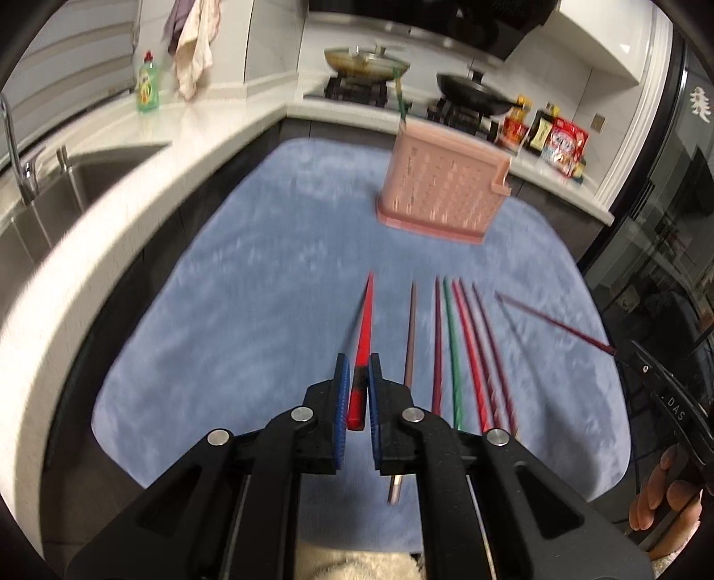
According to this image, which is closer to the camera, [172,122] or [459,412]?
[459,412]

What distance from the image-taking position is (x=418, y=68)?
93.7cm

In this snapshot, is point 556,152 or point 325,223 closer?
point 325,223

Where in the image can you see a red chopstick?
(363, 339)

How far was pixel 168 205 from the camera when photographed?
29.0 centimetres

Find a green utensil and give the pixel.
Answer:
(400,98)

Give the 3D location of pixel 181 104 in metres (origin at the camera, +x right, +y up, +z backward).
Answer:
(-0.567, 0.596, -0.591)

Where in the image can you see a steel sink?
(54, 196)

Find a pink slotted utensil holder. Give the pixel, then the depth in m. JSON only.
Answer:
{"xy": [440, 183], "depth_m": 0.343}

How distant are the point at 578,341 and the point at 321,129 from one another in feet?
2.660

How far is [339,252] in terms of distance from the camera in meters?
0.336

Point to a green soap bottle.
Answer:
[147,85]

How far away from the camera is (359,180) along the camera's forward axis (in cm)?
47.2

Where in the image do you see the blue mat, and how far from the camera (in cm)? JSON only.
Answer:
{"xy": [223, 321], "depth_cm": 24.3}

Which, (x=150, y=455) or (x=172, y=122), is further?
(x=172, y=122)

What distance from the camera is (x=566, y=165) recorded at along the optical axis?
85.4 cm

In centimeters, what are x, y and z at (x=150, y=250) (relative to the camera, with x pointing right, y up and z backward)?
(-27.0, 5.1, -27.9)

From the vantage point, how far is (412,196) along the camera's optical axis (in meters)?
0.366

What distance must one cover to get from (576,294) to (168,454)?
63.8 centimetres

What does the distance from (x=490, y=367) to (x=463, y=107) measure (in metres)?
0.970

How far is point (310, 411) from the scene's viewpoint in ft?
0.252

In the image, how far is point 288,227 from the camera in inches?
13.74

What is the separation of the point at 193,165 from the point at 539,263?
61.0 centimetres
